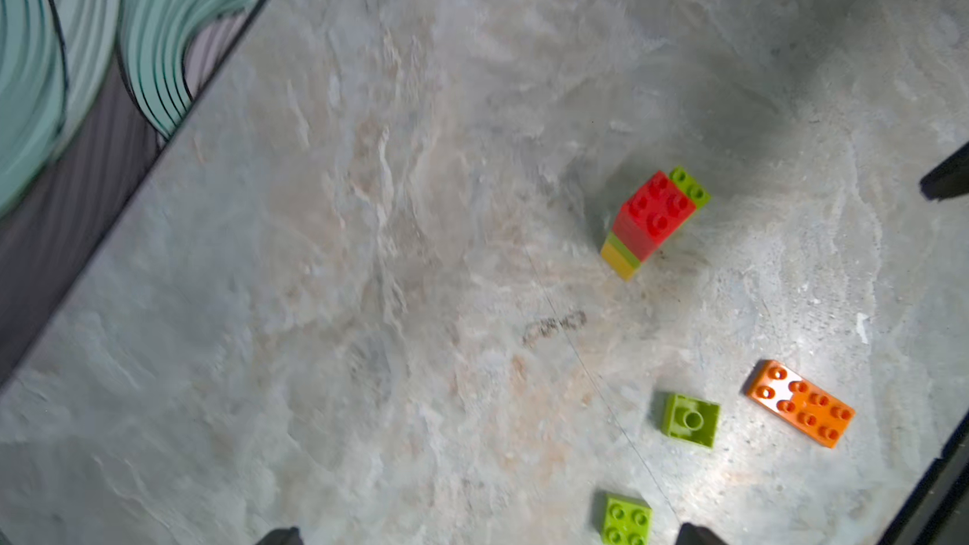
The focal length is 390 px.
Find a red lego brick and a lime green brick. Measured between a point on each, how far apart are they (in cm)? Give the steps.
Red lego brick: pixel (657, 210), depth ≈ 23.5 cm
Lime green brick: pixel (626, 531), depth ≈ 29.6 cm
Offset across the image ≈ 21.2 cm
Depth offset = 29.6 - 23.5 = 6.1 cm
Total distance = √(offset across the image² + depth offset²) = √(21.2² + 6.1²) = 22.1 cm
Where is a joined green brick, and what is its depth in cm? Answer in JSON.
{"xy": [691, 415], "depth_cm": 29.9}
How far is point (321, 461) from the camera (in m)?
0.355
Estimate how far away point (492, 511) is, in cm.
32.7
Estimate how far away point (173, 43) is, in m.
0.402
